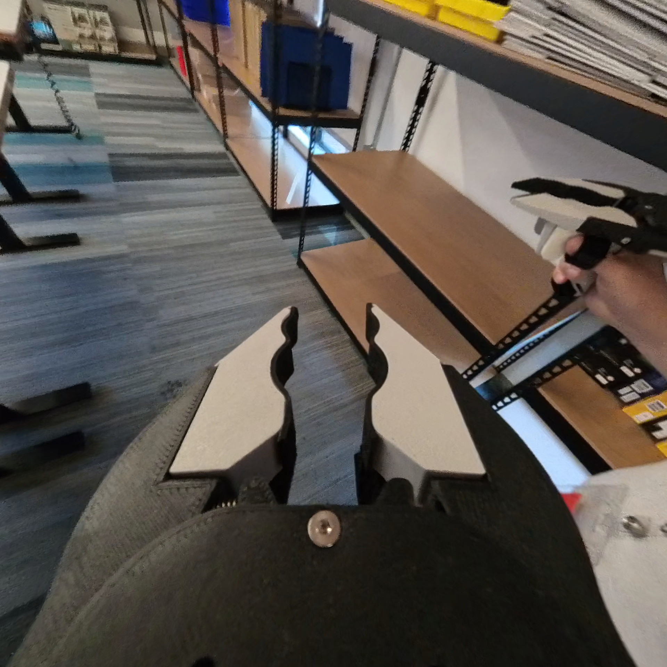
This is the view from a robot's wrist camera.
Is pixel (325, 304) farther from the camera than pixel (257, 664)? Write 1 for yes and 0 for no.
1
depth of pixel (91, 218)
It's about 5.7 ft away.
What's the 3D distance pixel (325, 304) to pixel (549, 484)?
Around 5.4 ft.
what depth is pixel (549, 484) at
About 0.2 ft from the camera.
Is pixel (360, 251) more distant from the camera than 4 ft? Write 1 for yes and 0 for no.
1
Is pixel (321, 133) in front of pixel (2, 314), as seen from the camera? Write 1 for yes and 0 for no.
0
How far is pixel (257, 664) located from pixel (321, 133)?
My estimate is 10.1 ft.
